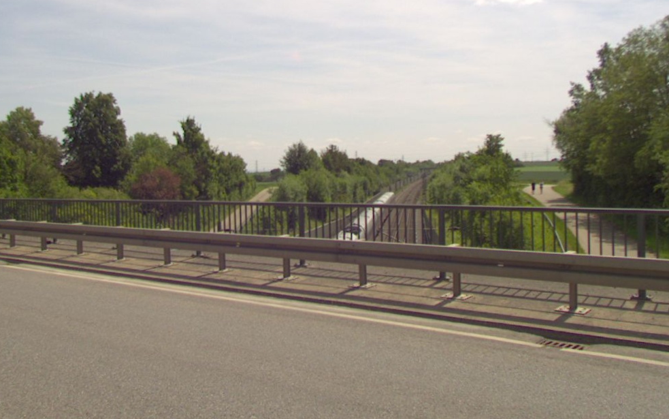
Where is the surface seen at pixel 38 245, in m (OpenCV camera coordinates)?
(-6.80, 0.82, 14.97)

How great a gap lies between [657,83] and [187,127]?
152 feet

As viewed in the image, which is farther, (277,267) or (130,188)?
(130,188)

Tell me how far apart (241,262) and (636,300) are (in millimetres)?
5965

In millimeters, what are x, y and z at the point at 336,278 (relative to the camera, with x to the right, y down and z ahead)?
(1, 948, 9755)

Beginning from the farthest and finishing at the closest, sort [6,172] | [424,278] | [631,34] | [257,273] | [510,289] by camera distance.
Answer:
[631,34] > [6,172] > [257,273] > [424,278] > [510,289]

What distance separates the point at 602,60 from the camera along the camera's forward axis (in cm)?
7104

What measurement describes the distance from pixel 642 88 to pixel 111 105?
51.6 meters

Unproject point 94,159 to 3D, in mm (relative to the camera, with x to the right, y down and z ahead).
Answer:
(-25575, -5118, 69515)

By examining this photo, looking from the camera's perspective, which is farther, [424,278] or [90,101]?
[90,101]

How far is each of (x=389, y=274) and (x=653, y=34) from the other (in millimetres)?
60432

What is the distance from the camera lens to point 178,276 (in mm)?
10422

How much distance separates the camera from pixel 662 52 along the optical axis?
55540 mm

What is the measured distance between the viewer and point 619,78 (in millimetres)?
59735

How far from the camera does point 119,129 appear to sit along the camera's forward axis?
239 feet

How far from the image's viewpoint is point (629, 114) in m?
58.2

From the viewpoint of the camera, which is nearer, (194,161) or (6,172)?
(6,172)

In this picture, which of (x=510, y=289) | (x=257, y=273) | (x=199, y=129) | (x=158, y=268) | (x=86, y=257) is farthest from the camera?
(x=199, y=129)

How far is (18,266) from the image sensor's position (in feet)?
40.5

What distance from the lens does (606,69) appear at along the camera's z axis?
68106mm

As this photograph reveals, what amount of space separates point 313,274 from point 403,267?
2105 millimetres

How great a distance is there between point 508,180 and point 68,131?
48.3 metres

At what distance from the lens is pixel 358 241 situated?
8752 mm
